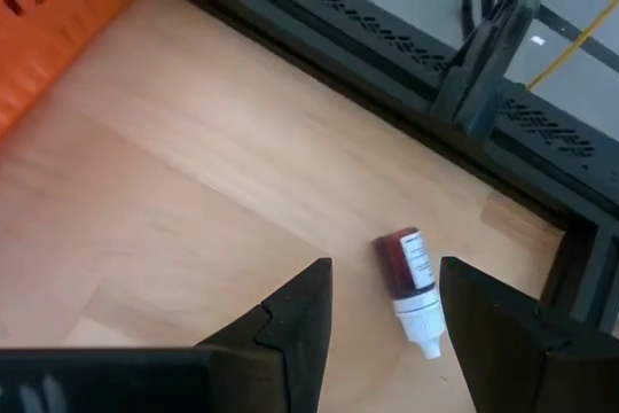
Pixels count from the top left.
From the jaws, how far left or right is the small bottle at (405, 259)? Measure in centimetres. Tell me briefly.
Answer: 1.0 cm right, more or less.
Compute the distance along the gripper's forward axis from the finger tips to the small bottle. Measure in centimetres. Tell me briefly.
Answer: 2.5 cm in the pointing direction.
